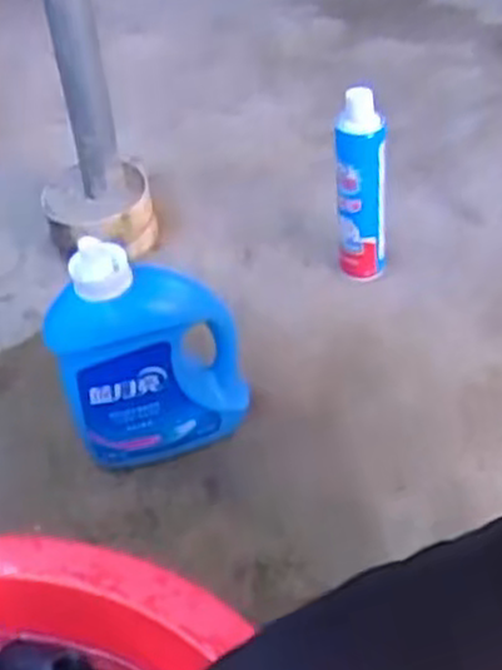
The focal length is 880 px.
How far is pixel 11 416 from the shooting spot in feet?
3.64

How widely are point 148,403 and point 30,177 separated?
2.733ft

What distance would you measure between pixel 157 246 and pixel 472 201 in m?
0.52

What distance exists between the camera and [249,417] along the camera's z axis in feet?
3.53

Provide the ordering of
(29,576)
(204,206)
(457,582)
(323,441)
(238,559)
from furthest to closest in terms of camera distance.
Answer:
(204,206) → (323,441) → (238,559) → (29,576) → (457,582)

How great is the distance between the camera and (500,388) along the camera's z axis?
1109 mm

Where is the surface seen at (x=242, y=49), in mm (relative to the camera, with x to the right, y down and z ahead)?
(-17, -589, 1809)

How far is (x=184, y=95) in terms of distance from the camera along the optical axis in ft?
5.63

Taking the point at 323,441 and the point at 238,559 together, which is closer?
the point at 238,559

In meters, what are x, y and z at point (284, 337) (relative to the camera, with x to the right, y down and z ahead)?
(0.046, 0.003, 1.187)

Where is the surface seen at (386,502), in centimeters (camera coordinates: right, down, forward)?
(15.9, 19.7, 102.8)

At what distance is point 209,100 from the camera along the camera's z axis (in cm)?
174.4

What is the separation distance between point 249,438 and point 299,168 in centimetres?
56.0

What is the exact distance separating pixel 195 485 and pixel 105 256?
0.29 m

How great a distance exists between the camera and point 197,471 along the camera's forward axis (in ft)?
3.37

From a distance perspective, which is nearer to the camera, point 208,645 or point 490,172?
point 208,645

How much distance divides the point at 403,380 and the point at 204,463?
0.29 meters

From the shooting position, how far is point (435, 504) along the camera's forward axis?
1027 millimetres

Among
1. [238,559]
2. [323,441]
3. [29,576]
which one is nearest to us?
[29,576]

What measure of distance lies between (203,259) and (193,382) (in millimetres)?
437

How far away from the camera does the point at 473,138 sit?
4.963ft

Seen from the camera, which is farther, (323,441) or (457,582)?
(323,441)

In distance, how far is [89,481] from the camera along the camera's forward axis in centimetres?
105.7
